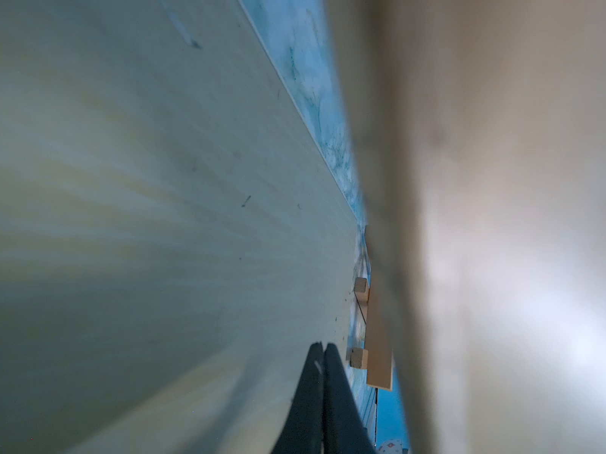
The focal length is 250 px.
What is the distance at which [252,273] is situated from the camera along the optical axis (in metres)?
0.096

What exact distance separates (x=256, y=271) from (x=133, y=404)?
50mm

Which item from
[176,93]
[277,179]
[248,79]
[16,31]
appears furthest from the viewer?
[277,179]

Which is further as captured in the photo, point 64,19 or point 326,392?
point 326,392

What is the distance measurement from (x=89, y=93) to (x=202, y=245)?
0.038 metres

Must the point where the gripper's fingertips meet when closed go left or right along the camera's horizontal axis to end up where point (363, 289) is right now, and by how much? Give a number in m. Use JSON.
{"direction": "right", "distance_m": 0.076}

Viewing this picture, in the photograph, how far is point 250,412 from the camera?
10.0 cm

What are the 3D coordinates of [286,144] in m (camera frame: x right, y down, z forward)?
(-0.007, -0.037, 0.119)

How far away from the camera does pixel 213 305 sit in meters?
0.077

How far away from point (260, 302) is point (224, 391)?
0.095 feet

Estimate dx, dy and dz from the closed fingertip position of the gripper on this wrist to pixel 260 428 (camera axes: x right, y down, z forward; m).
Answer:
(-0.022, 0.030, 0.009)

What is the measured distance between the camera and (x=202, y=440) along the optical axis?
0.076m

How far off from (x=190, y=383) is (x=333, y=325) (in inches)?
6.54

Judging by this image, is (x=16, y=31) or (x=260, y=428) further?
(x=260, y=428)

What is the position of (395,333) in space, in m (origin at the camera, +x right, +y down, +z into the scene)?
(0.031, 0.032, 0.084)

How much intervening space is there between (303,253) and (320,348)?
6.2 centimetres

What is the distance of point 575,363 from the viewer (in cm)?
7.3

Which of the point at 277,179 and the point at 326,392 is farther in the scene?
the point at 277,179

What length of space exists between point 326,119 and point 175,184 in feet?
0.518

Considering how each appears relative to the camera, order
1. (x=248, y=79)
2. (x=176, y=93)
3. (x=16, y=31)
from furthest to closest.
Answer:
(x=248, y=79) > (x=176, y=93) > (x=16, y=31)

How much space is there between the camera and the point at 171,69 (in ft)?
0.201

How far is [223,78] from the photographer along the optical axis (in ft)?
0.255

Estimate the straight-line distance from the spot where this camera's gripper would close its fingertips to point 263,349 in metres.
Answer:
0.024

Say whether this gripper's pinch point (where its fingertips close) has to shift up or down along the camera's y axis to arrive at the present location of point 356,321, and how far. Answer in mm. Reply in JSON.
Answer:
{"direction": "down", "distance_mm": 69}

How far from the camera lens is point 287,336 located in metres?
0.129

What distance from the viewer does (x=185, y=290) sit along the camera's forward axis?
0.067 meters

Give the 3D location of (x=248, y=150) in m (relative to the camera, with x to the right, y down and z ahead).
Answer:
(-0.019, -0.026, 0.090)
